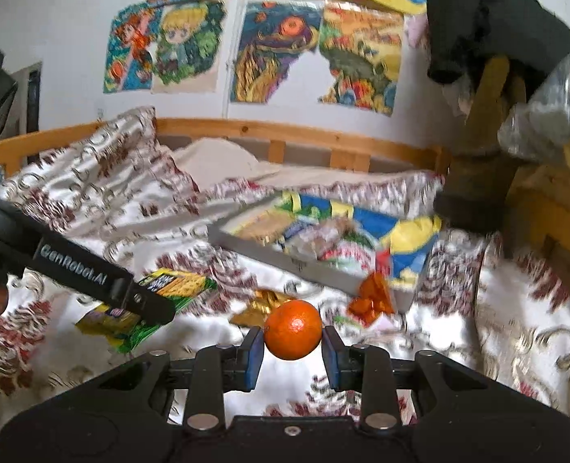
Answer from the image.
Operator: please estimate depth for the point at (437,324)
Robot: 34.9 cm
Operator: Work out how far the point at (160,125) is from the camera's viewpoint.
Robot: 94.2 cm
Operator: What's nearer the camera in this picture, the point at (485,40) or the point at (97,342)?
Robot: The point at (97,342)
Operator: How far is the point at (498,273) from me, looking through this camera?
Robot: 34.8 cm
